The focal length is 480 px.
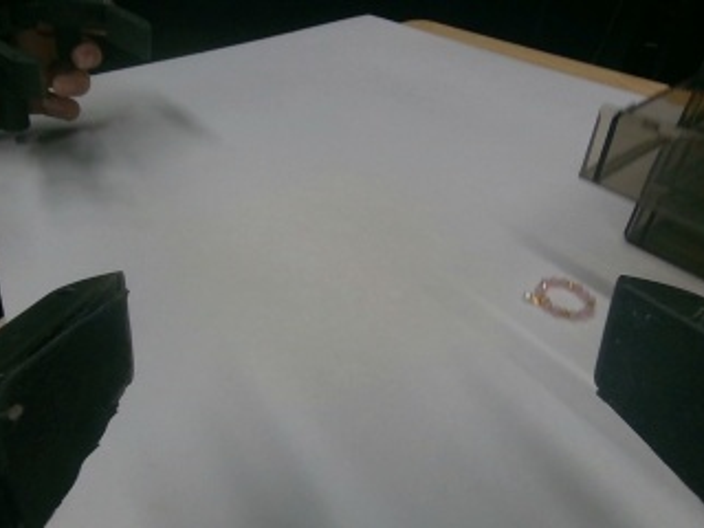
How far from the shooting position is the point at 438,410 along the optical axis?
7.62 inches

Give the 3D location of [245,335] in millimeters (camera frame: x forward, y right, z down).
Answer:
(222, -50, 34)

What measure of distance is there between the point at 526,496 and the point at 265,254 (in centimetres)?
17.0

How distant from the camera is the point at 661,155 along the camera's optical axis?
0.560 feet

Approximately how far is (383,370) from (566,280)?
112 mm

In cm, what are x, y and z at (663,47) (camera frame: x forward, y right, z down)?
(145.1, 89.6, -62.8)

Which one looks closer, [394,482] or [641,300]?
[641,300]

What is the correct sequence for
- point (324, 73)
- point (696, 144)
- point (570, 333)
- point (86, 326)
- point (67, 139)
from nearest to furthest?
point (86, 326) → point (696, 144) → point (570, 333) → point (67, 139) → point (324, 73)

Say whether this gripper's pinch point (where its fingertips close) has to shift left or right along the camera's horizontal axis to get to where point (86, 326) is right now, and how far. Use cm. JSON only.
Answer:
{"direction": "left", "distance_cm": 4.0}

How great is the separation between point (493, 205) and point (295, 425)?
0.19m

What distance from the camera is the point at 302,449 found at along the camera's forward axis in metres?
0.18

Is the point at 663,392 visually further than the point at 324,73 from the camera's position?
No

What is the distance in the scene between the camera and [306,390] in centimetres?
19.9

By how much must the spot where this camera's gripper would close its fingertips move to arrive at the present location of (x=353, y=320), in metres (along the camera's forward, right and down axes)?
(0.117, 0.000, 0.020)

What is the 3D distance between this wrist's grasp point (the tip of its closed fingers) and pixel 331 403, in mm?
97

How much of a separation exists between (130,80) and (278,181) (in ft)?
0.91

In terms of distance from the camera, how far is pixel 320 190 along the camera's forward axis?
31.8 centimetres

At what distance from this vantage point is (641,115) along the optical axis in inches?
6.76

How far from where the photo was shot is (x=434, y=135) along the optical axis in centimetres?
37.9

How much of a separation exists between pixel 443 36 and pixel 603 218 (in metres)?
0.44

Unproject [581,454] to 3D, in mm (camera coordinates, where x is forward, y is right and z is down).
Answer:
(181, 83, 69)

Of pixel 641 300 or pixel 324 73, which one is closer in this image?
pixel 641 300

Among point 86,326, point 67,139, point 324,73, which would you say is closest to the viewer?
point 86,326

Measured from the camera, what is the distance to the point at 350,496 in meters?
0.17

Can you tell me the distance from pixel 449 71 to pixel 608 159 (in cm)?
34.1

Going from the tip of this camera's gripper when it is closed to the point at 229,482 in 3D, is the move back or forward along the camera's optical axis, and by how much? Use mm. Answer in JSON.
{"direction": "forward", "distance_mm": 56}

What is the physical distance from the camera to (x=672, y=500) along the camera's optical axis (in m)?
0.17
